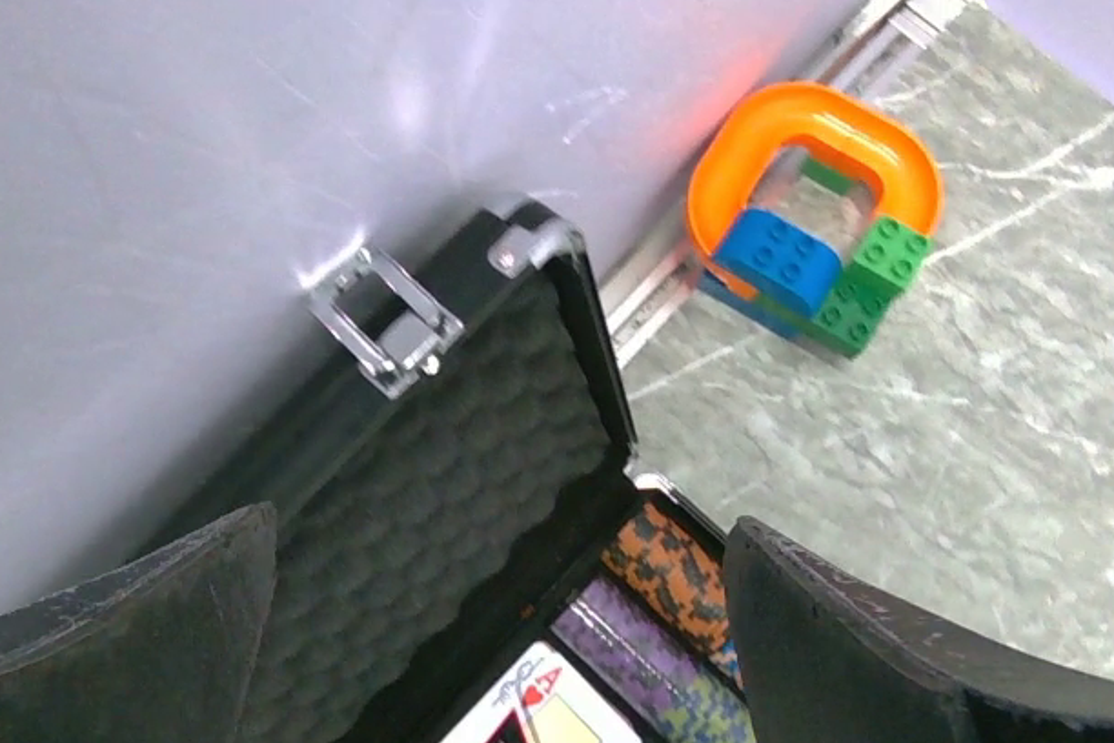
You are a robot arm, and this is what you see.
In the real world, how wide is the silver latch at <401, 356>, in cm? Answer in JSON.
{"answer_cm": 2.6}
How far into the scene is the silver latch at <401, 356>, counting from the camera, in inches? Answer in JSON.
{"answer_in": 8.1}
